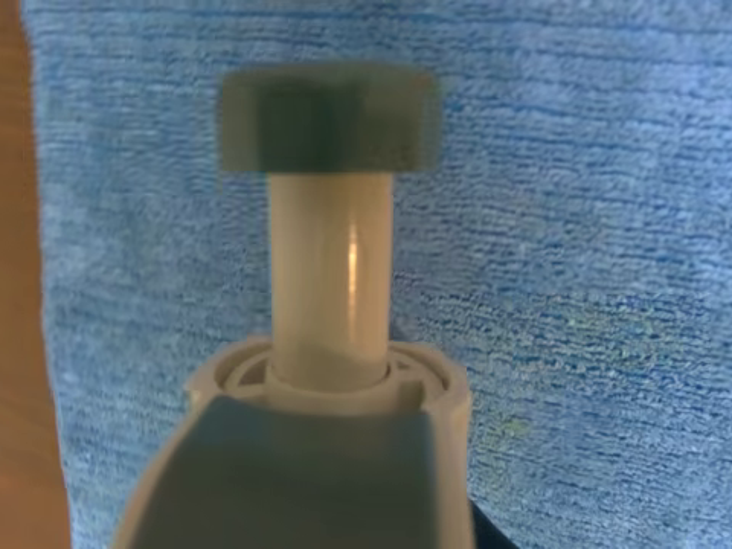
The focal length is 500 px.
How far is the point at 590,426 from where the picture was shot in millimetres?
166

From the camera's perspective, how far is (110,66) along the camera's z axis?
156mm

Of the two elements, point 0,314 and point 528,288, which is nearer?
point 528,288

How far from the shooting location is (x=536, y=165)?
146 mm

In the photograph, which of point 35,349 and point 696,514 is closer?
point 696,514

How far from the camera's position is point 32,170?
173 mm

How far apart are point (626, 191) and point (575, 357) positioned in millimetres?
51

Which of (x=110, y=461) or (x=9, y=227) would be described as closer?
(x=9, y=227)

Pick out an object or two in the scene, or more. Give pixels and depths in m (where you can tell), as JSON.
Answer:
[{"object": "grey pipette", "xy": [321, 443]}, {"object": "blue cloth", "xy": [595, 229], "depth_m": 0.148}]

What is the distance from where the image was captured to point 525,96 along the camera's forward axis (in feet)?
0.463

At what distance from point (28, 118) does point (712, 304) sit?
230 millimetres

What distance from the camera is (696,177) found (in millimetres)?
141

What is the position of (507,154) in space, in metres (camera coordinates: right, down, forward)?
(0.040, -0.034, 0.146)

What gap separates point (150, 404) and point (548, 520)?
0.156 metres

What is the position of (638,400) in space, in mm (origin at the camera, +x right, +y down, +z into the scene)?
(83, 39, 161)

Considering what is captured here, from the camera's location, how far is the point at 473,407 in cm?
17.1

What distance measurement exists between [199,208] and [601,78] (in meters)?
0.126

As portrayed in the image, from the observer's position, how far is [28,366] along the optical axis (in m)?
0.201
